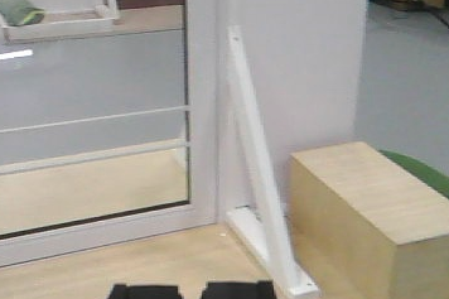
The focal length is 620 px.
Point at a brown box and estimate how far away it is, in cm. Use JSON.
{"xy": [402, 242], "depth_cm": 133.8}
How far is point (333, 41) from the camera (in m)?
1.673
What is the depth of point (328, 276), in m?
1.557
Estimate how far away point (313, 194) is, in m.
1.652
